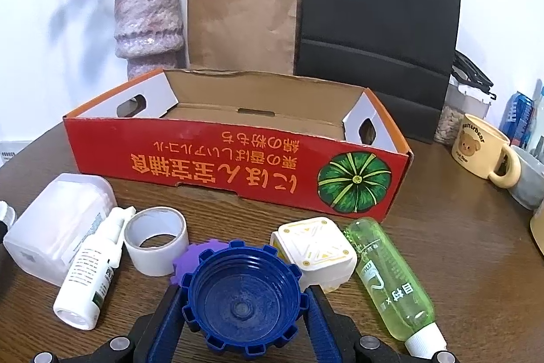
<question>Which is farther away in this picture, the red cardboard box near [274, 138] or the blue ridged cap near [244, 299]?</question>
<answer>The red cardboard box is the more distant one.</answer>
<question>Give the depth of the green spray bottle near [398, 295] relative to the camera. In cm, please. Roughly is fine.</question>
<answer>Somewhere near 13 cm.</answer>
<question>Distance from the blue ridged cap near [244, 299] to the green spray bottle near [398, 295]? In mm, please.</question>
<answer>My estimate is 90 mm.</answer>
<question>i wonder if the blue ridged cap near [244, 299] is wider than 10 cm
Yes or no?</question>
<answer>no</answer>
